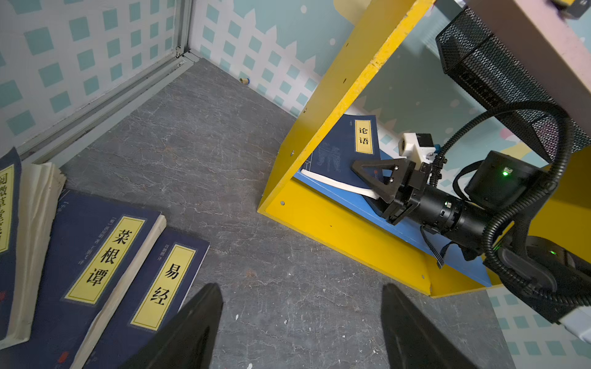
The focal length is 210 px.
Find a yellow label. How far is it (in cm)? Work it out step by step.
Pixel: (148, 317)
Edges: (153, 281), (175, 293)
Apparent span = √((175 - 153)² + (293 - 281)²) = 25 px
Physical span ≈ 3.1 cm
Distance = focal length × physical span / apparent span = 210 × 3.1 / 25 = 26.0 cm
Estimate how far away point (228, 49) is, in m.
0.581
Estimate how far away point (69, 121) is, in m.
0.353
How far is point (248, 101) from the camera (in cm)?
56.5
